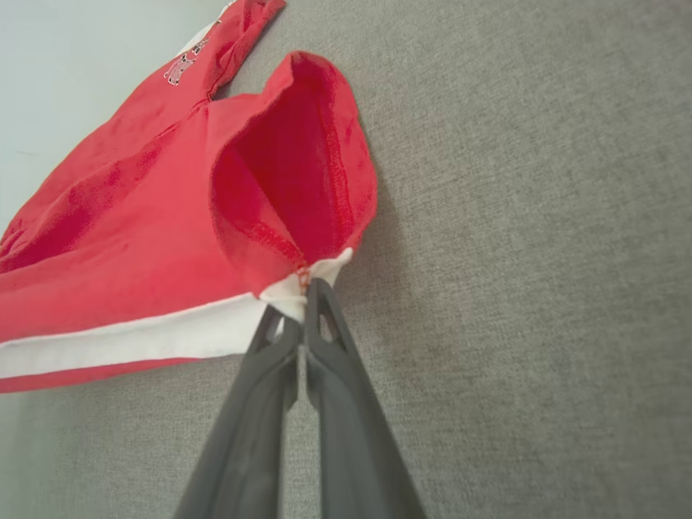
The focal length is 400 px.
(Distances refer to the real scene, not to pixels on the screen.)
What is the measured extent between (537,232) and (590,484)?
75mm

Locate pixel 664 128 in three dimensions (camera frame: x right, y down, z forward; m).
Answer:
(0.097, -0.040, 0.128)

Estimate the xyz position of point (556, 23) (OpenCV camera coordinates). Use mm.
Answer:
(82, -92, 165)

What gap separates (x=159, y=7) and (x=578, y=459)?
1.908 feet

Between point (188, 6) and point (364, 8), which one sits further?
point (188, 6)

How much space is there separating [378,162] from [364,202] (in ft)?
0.09

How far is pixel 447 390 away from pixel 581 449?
0.131ft

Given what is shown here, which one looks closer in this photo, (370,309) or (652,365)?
(652,365)

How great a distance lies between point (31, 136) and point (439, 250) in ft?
2.40

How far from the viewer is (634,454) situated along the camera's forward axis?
104mm

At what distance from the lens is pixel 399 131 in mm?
187

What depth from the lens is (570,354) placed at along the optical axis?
0.391 feet

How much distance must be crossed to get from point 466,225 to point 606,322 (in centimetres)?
5.4

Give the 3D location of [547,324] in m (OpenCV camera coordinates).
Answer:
(0.061, 0.020, 0.125)

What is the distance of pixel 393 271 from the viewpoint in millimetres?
161

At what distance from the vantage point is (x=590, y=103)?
14.4 centimetres

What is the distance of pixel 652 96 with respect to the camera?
5.27 inches

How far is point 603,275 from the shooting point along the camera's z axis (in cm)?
12.2

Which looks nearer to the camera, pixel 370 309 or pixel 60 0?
pixel 370 309

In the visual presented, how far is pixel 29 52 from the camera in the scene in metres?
0.50

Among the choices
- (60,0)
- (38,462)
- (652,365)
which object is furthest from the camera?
(60,0)

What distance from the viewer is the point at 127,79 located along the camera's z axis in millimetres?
542

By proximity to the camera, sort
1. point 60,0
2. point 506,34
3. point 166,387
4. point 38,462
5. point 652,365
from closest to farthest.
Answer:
1. point 652,365
2. point 506,34
3. point 166,387
4. point 38,462
5. point 60,0
